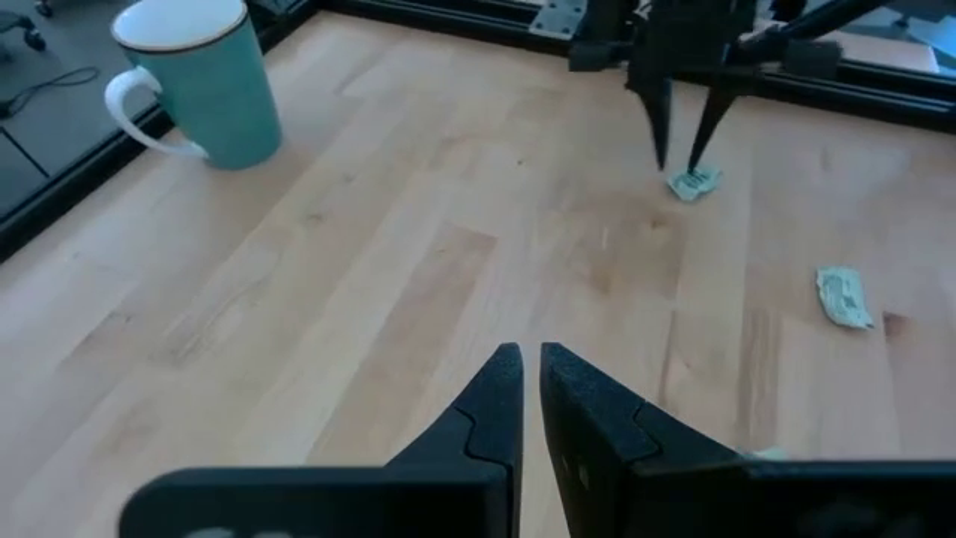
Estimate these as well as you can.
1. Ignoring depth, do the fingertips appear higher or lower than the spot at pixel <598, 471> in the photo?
Higher
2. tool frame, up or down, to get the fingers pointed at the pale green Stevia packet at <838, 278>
down
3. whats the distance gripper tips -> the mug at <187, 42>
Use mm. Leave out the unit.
361
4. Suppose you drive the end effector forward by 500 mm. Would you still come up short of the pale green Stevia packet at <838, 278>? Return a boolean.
False
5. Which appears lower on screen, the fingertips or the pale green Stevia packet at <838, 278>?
The fingertips
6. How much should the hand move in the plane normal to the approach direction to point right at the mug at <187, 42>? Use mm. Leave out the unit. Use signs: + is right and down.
[-218, -93]
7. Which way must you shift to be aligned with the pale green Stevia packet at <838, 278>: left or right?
right
